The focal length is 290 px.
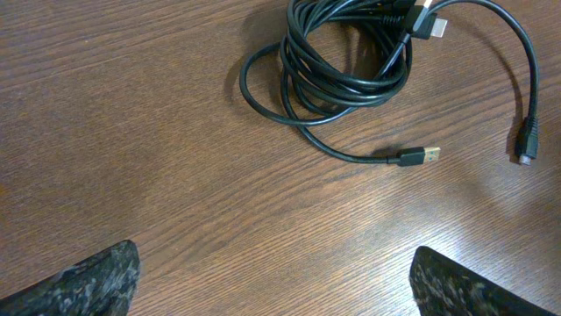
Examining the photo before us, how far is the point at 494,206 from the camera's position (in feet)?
0.803

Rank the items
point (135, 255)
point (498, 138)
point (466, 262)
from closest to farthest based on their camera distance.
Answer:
1. point (135, 255)
2. point (466, 262)
3. point (498, 138)

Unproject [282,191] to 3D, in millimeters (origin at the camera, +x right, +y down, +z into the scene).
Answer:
(1, 26, 224)

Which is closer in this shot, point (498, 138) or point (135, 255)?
point (135, 255)

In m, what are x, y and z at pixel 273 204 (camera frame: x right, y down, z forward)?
(-0.007, 0.035, 0.221)

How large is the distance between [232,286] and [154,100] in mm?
155

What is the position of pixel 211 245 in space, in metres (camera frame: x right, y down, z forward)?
(-0.052, 0.064, 0.210)

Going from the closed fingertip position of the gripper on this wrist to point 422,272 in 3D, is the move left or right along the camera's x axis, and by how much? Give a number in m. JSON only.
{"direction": "right", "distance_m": 0.046}

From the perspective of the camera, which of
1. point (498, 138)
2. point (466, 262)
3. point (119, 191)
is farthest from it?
point (498, 138)

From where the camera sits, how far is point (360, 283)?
0.715 feet

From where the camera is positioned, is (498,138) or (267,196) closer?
(267,196)

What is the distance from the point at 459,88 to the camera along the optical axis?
26.4 centimetres

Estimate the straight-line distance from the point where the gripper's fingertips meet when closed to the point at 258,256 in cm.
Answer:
12.5

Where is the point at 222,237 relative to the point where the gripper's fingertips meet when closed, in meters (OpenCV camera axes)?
(-0.043, 0.025, 0.116)

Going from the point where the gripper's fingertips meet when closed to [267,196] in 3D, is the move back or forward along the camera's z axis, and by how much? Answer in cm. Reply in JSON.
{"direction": "forward", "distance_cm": 12.7}

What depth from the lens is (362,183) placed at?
23.4 centimetres

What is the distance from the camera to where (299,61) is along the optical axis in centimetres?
21.5

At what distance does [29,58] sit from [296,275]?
267 millimetres

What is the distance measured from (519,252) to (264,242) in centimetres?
21.7

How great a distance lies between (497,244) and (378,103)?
0.158 meters

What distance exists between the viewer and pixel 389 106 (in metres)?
0.251

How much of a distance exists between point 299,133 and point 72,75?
0.185 m

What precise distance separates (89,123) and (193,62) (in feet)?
0.304

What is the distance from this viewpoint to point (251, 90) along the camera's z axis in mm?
237

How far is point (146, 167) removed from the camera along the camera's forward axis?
0.705 ft

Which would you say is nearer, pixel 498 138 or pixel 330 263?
pixel 330 263

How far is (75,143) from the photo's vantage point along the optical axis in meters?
0.212
